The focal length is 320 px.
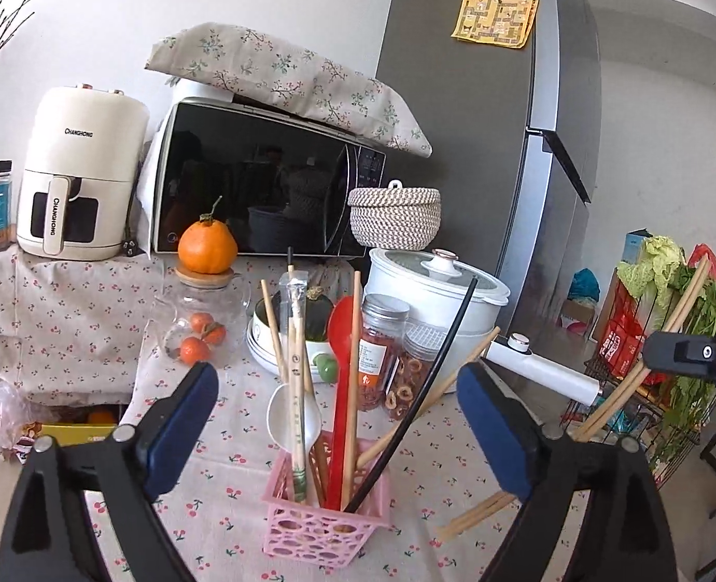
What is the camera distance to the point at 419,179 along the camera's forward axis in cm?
80.6

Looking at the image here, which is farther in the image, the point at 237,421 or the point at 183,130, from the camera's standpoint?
the point at 183,130

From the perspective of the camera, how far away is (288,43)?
409 millimetres

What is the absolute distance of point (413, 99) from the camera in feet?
2.588

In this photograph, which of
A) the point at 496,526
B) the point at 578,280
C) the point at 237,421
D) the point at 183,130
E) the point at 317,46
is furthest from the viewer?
the point at 578,280

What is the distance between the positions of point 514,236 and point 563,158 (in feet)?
0.901

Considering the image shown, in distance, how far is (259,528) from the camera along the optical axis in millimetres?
206

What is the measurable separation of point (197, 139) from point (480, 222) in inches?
23.81

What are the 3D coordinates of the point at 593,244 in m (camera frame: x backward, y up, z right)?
(-2.147, 0.371, 2.010)

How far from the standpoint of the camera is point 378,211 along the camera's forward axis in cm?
50.3

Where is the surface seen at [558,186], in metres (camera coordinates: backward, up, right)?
(-0.629, 0.244, 0.489)

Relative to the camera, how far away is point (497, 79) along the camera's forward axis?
0.596 metres

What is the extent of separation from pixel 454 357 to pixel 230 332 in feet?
1.087

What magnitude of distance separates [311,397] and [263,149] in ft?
1.428

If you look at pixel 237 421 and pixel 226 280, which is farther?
pixel 226 280

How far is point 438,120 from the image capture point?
0.741 meters

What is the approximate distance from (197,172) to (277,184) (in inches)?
5.78

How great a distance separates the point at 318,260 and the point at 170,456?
0.638 m

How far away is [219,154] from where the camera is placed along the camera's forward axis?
0.434 metres

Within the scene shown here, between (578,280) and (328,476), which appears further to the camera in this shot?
(578,280)

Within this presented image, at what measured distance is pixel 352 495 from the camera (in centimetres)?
19.1

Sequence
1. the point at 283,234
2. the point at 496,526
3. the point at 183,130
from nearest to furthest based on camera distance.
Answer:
the point at 496,526 → the point at 183,130 → the point at 283,234

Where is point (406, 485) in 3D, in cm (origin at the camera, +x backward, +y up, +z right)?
(-29.3, -20.7, 5.5)
